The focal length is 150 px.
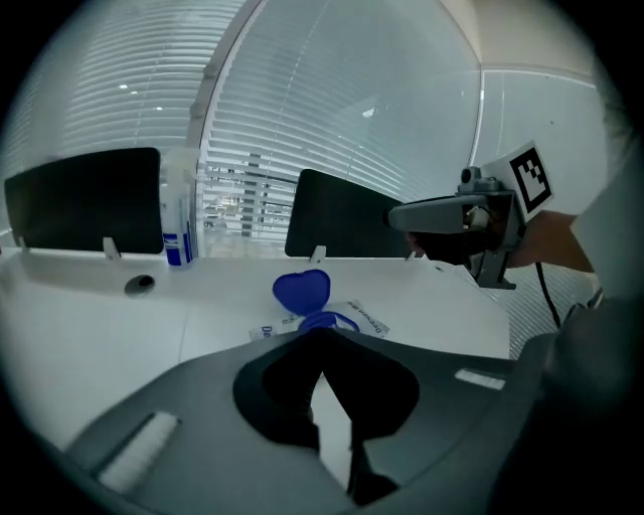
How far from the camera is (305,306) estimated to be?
24.1 centimetres

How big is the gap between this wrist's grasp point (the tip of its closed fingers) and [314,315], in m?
0.13

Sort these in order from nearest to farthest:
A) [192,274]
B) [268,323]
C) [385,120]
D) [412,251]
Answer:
[268,323]
[192,274]
[385,120]
[412,251]

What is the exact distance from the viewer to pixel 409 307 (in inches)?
13.77

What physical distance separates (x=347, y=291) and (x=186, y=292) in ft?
1.11

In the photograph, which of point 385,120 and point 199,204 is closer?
point 199,204

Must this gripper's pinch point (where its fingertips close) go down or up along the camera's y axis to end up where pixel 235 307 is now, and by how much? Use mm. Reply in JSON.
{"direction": "down", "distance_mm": 37}

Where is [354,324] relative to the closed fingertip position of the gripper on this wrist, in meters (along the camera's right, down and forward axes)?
(0.047, 0.065, 0.132)

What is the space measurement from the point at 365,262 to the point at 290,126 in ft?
1.59

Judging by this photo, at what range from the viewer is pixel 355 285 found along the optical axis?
389mm

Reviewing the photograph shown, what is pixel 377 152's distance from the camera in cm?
40.4

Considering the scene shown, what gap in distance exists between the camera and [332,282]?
374 millimetres

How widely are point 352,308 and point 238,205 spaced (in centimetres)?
34.8

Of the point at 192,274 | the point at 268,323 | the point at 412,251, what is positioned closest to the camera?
the point at 268,323

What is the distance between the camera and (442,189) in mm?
633

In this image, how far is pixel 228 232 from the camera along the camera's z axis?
1.135ft

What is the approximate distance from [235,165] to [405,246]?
2.289 feet

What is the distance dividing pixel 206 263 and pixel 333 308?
12.21 inches

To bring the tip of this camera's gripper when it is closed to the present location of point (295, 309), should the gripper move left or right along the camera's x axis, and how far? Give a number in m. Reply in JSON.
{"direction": "left", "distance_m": 0.052}

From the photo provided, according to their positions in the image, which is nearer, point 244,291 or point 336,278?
point 244,291

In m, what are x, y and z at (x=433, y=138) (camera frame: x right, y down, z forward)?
(0.460, -0.488, 0.453)

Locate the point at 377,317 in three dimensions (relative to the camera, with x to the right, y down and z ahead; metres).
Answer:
(0.115, 0.130, 0.293)

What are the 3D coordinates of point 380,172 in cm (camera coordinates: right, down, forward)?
(19.2, -27.3, 44.6)

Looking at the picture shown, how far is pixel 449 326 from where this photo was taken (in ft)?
0.99

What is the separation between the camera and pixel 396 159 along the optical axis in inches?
17.42

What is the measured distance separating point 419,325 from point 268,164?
50.8cm

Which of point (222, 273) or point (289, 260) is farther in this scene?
point (289, 260)
